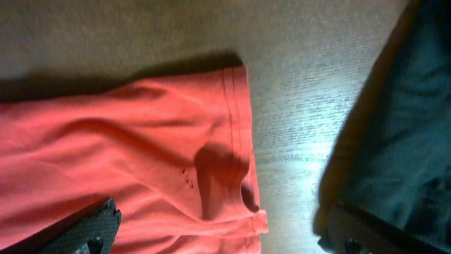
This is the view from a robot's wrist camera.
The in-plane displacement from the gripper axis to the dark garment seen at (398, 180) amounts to 12.4 cm right and 3.0 cm down.
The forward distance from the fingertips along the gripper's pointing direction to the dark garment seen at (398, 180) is 5.9 cm.
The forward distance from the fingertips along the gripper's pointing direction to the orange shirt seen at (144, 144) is 7.9 cm.
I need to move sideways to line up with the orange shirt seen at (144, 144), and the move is 6.0 cm left.
